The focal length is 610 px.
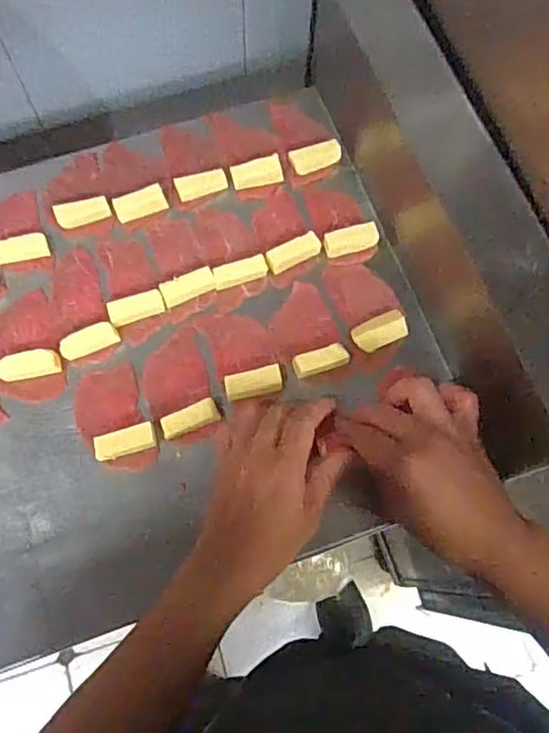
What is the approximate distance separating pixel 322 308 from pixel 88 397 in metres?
0.22

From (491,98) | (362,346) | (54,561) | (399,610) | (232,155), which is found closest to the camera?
(491,98)

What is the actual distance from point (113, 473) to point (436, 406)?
26.1cm

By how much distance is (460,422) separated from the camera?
0.43 metres

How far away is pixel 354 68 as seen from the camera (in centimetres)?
52.5

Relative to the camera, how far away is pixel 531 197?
41.0 cm

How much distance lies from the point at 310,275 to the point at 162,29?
48.1 cm

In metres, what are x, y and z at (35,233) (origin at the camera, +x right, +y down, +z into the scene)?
(-0.221, -0.123, 0.555)

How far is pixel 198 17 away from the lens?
79.2 cm

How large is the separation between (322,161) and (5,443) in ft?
1.26

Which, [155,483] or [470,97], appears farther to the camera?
[155,483]

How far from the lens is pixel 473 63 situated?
0.43 meters

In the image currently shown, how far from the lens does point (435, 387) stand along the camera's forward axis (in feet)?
1.47

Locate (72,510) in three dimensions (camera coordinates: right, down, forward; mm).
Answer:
(-160, 114, 482)

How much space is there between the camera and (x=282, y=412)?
1.485 ft

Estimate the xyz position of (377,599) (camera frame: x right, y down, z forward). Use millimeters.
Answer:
(220, 500, 1313)

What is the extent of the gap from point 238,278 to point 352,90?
201 millimetres

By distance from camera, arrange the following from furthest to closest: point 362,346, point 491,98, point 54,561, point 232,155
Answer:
point 232,155, point 362,346, point 54,561, point 491,98

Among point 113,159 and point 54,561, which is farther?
point 113,159

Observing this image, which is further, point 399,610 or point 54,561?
point 399,610

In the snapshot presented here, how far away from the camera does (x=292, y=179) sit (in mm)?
583

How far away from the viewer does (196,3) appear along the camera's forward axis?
30.54 inches

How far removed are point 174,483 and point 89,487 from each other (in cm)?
6.8
